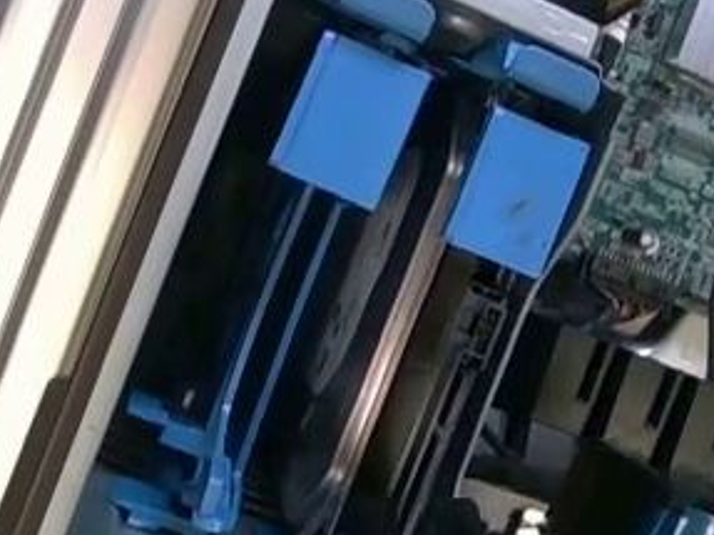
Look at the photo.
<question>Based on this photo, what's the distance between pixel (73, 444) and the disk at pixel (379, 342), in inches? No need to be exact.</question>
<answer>2</answer>
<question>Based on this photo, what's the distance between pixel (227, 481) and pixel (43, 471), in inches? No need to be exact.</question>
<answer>2</answer>
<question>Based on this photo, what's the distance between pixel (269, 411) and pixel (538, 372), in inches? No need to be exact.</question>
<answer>3</answer>
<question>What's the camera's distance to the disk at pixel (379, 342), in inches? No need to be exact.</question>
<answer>7</answer>
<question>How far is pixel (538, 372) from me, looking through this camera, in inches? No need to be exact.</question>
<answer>10</answer>
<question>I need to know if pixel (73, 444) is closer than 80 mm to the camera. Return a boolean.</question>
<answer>False</answer>
